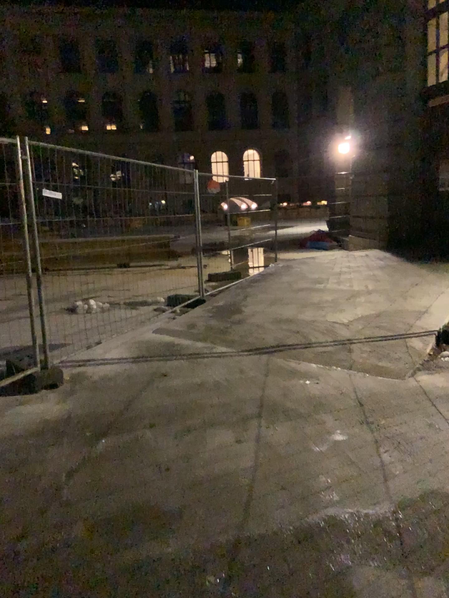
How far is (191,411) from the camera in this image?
3.51 meters

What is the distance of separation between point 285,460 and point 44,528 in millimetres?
1276

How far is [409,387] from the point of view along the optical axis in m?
3.79

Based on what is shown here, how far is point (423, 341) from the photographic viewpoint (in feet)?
16.0

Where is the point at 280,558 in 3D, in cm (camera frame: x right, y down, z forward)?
(23, 107, 201)

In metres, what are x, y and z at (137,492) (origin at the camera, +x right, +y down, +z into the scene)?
(-0.43, 1.01, 2.50)

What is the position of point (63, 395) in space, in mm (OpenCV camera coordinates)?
(-1238, 791, 3844)

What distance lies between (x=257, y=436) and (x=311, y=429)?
1.16 ft

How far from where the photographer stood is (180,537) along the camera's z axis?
7.09 feet

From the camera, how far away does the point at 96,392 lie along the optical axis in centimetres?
389

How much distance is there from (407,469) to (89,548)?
5.42 ft

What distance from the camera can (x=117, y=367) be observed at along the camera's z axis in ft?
14.7

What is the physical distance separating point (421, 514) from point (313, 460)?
64cm

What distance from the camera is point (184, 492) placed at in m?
2.49

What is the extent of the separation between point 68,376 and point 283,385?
1825 millimetres

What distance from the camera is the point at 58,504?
2.42m

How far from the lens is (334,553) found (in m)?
2.03
